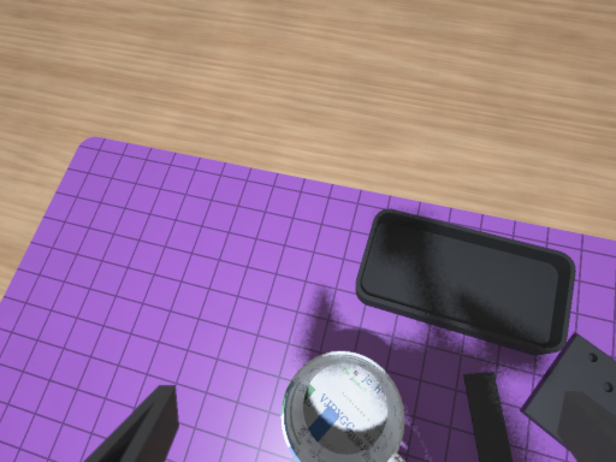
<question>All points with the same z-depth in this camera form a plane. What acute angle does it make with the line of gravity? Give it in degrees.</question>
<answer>69</answer>
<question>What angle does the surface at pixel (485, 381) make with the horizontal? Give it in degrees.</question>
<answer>0</answer>
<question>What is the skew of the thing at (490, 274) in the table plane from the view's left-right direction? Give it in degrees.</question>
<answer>18</answer>
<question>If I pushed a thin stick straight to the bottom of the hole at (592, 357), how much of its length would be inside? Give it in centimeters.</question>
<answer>0.7</answer>
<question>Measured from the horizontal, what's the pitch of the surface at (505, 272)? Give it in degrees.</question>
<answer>0</answer>
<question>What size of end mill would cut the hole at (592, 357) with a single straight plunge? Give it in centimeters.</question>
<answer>0.7</answer>
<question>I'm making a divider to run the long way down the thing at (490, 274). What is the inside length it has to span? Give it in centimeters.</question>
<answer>15.1</answer>
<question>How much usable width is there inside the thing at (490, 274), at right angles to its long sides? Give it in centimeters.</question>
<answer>7.3</answer>
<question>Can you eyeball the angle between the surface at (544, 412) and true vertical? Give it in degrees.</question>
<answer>90</answer>
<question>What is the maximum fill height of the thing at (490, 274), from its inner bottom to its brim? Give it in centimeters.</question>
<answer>2.2</answer>
